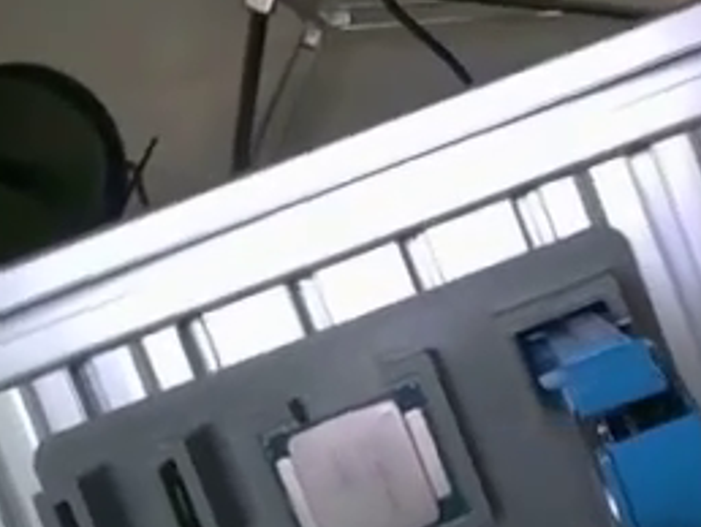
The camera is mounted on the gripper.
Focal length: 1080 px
Input: The point at [338, 23] — depth? Reply in plain English.
Output: Maybe 1123 mm.
Input: How far is the point at [91, 96] from me, looking through this camera? Reply in plain English.
Output: About 1208 mm from the camera.
Input: What depth would a depth sensor at the camera report for the point at [474, 490]? Reply in plain English.
Output: I'd say 336 mm.
Input: distance from camera to the point at [340, 207]? Reply in plain English.
Output: The depth is 357 mm.
Input: Need depth of the point at [142, 441] from the camera. Reply in plain English.
Output: Looks like 362 mm.
Input: depth of the point at [550, 202]
Reply in plain English.
Output: It's about 348 mm away.
Input: how far away is the point at [436, 319] from the camera in this shot
Reply in plain English.
Output: It's roughly 346 mm from the lens.
